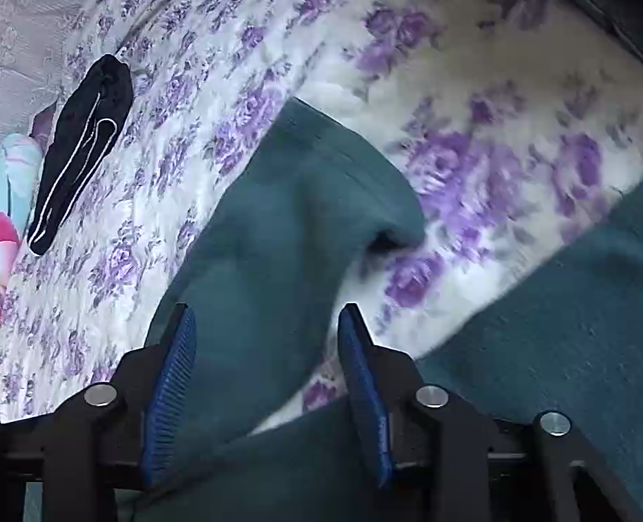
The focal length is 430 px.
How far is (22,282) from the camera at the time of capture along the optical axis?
539 mm

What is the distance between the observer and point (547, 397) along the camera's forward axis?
8.4 cm

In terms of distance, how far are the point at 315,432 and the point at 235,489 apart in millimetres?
41

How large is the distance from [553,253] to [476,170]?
37mm

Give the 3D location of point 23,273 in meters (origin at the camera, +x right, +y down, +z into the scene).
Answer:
(-0.464, 0.033, 0.555)

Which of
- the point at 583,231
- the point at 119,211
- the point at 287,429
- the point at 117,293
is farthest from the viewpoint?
the point at 119,211

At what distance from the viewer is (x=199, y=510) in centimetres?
13.8

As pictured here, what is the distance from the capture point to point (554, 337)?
0.088 metres

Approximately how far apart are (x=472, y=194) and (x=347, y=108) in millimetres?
79

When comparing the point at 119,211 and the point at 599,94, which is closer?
the point at 599,94

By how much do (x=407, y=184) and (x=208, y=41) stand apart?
29.2cm

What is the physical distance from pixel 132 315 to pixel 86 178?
30.4cm

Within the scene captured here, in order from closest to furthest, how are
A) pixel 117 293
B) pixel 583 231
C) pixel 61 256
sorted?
pixel 583 231
pixel 117 293
pixel 61 256

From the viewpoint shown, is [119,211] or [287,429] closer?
[287,429]

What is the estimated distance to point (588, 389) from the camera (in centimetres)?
7.8

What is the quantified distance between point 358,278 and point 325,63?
123mm

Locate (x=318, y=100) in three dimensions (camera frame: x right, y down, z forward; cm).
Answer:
(-0.1, -7.5, 19.2)

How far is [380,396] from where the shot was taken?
82 mm

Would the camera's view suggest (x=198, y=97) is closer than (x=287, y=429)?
No

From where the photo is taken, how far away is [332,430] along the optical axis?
0.118m

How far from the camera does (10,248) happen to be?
1.967 ft

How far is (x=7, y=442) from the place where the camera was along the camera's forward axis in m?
0.060

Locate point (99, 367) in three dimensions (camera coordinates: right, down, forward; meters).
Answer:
(-0.145, 0.076, 0.252)
